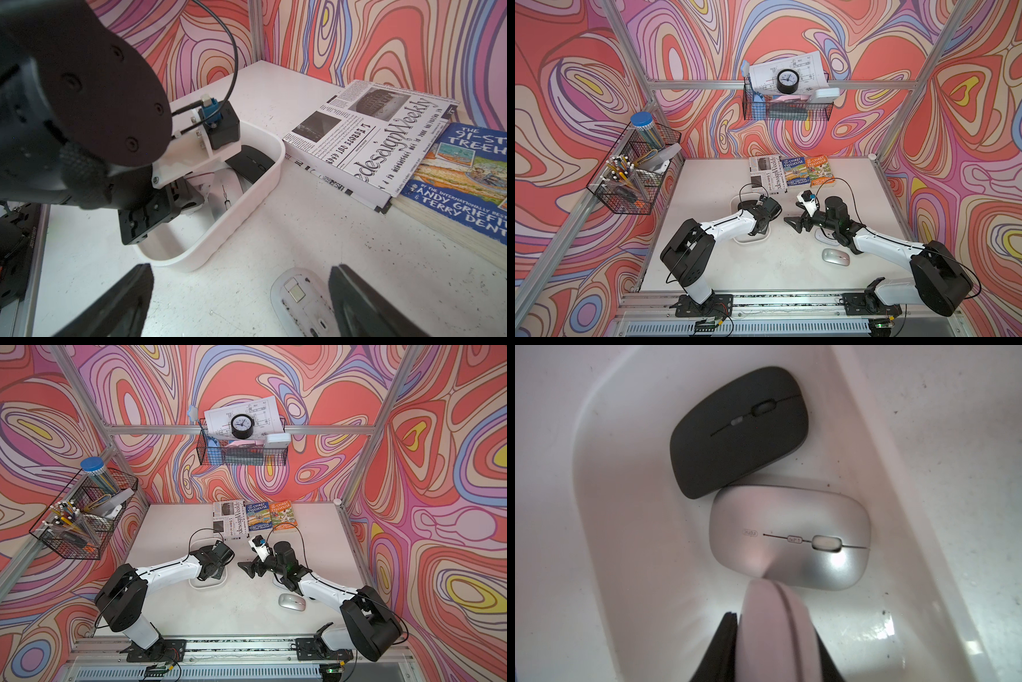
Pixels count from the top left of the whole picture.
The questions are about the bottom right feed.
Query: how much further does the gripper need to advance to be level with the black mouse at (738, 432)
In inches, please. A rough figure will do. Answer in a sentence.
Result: Along where the gripper points, the separation between its tips and the black mouse at (738, 432) is 3 inches.
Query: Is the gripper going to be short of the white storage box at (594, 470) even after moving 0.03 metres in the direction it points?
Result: Yes
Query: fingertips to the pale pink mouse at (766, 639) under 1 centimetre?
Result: No
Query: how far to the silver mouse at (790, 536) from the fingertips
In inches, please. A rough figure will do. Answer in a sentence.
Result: The silver mouse at (790, 536) is located 2 inches from the end effector's fingertips.
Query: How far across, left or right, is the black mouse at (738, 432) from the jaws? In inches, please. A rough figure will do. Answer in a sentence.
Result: Seen from the wrist camera, the black mouse at (738, 432) is offset from the fingertips by 1 inch to the left.
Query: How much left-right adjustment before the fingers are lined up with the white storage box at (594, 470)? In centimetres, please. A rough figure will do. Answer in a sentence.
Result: The lateral move that lines the hand up with the white storage box at (594, 470) is 12 centimetres to the left.
